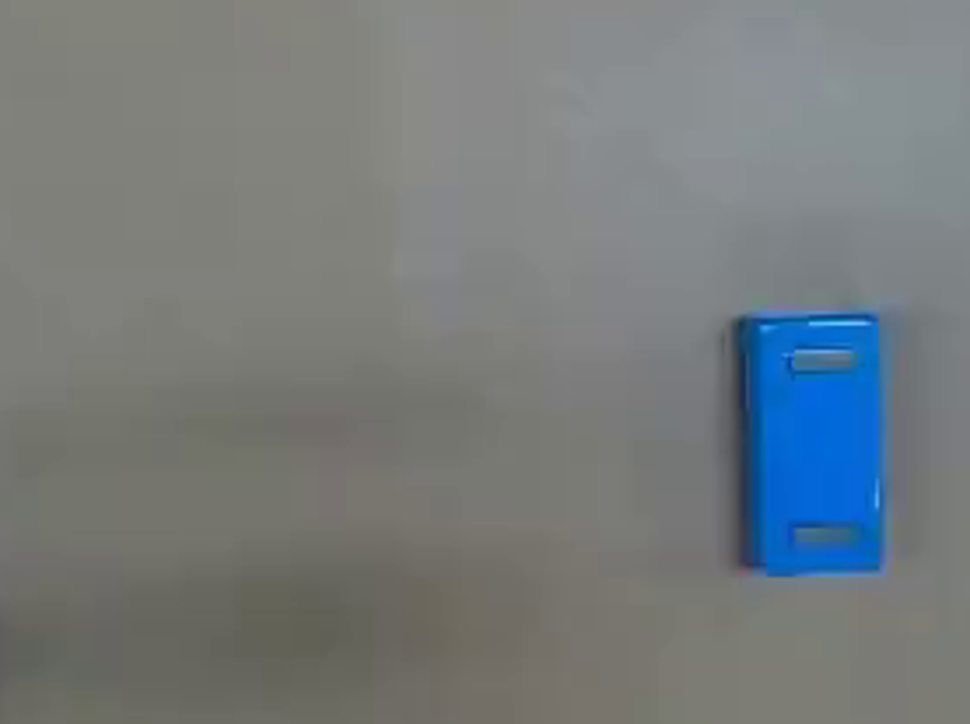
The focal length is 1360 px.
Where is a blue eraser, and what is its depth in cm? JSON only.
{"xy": [814, 368], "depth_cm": 55.4}
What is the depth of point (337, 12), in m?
0.572
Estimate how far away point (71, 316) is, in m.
0.587
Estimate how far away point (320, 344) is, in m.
0.586
